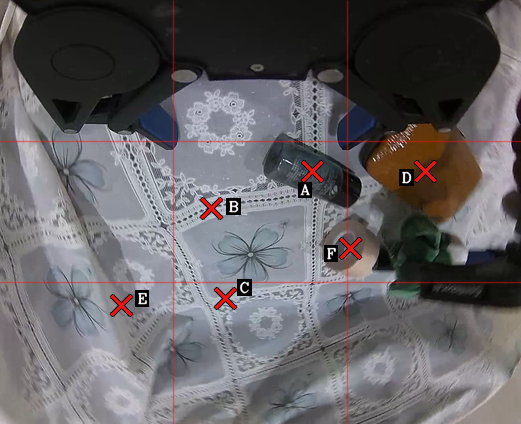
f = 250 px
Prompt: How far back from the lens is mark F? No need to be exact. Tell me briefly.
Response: Estimated at 20 centimeters.

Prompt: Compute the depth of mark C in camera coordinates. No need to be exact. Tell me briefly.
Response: Roughly 27 centimeters.

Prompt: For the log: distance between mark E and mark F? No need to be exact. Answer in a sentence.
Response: My estimate is 21 centimeters.

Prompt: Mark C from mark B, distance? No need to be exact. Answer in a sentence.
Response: That's roughly 13 centimeters.

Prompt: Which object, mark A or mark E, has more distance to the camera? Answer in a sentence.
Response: It would be mark E.

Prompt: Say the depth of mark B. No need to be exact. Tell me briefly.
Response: Around 19 centimeters.

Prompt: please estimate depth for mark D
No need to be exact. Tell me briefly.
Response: Approximately 17 centimeters.

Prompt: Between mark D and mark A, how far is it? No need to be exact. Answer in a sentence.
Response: That's roughly 10 centimeters.

